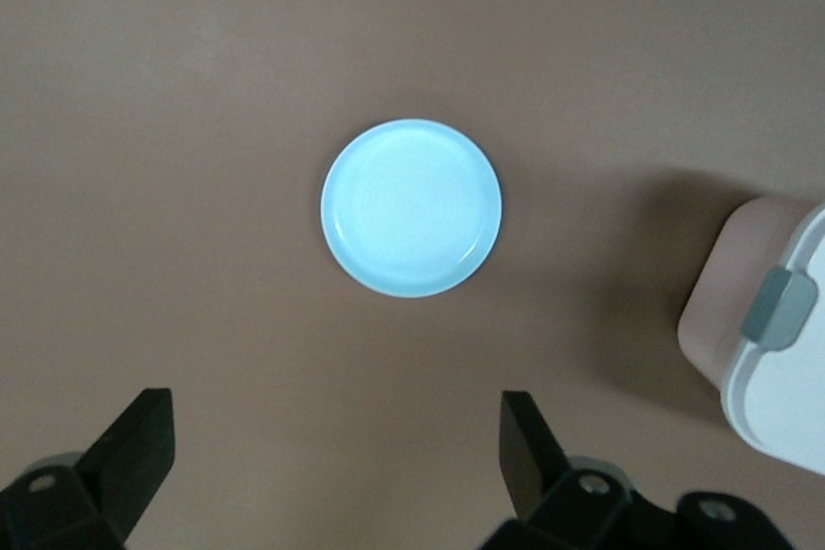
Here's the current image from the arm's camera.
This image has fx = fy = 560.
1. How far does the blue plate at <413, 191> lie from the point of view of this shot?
583 millimeters
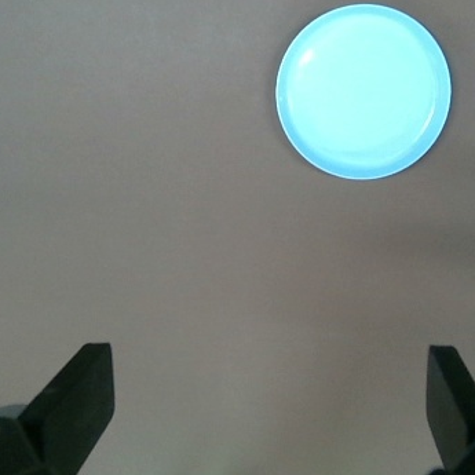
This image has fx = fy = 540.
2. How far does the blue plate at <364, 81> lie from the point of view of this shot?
579 millimeters
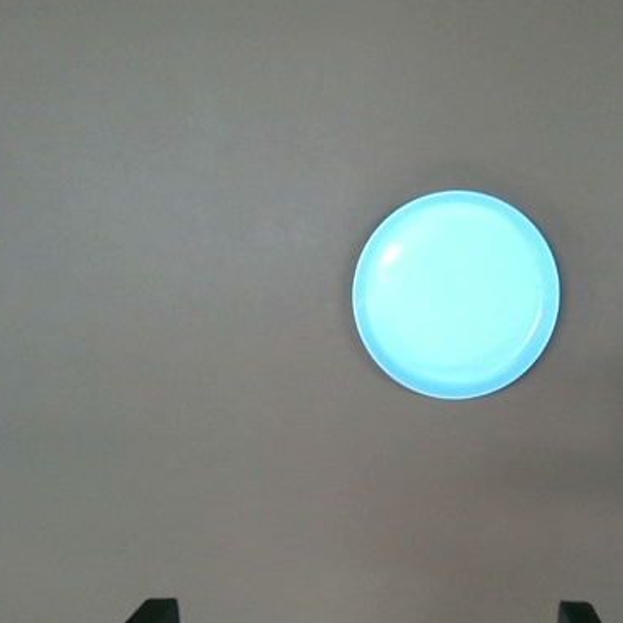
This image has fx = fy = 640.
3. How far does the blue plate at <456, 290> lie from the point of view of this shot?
587 millimeters
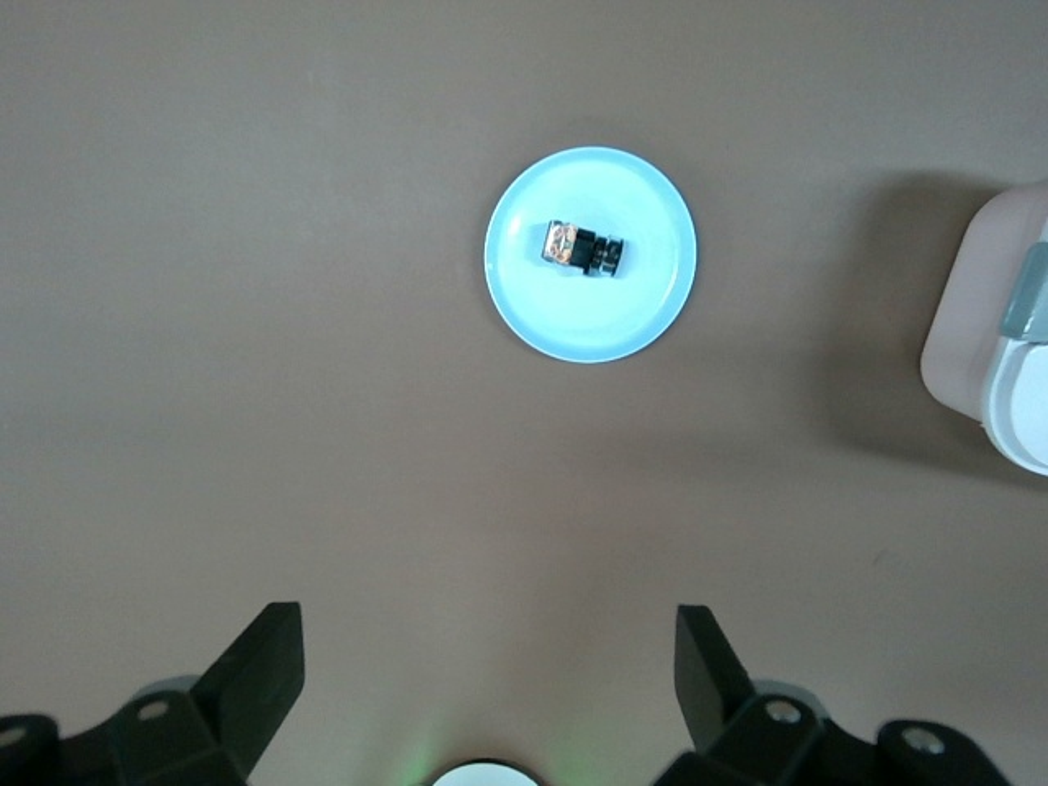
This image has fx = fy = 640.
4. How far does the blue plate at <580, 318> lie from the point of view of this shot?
582 millimeters
